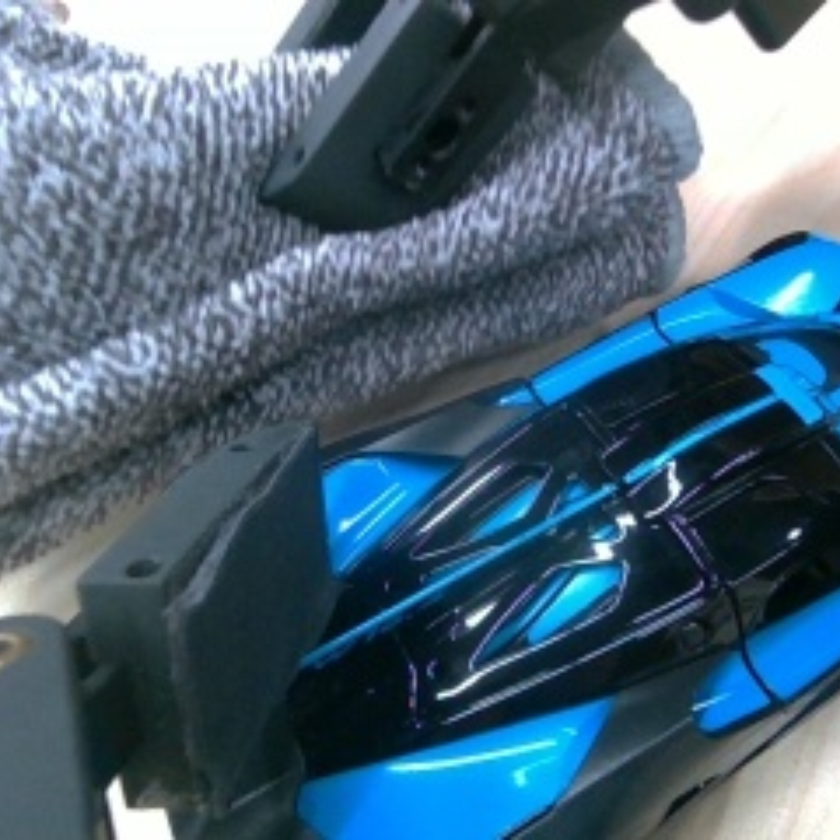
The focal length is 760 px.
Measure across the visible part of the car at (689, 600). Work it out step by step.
True span ≈ 6.0 cm
Edges: (576, 356), (758, 747)
Span in the image = √((758 − 576)² + (747 − 356)²) = 431 px
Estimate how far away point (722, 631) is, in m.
0.091
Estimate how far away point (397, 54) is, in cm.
9.7
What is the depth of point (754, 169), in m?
0.191
